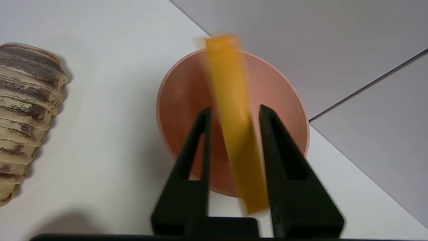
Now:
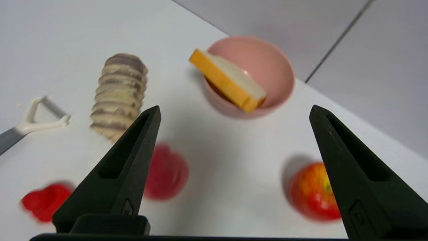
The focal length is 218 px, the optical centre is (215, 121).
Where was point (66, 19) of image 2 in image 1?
out of view
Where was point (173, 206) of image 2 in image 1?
out of view
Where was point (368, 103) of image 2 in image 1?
[396, 168]
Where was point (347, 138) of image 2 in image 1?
on the gripper
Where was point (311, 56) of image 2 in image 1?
[331, 91]
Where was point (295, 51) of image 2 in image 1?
[309, 79]
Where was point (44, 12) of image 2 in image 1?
out of view
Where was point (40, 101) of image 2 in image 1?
out of view
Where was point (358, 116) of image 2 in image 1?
[374, 177]
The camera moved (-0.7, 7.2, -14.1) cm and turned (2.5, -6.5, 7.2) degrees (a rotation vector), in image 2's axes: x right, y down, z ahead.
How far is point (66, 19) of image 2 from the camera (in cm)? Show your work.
Match in image 1: out of view, so can't triangulate
Depth ≈ 45.2 cm
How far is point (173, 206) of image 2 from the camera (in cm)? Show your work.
Match in image 1: out of view, so can't triangulate
Depth ≈ 30.6 cm
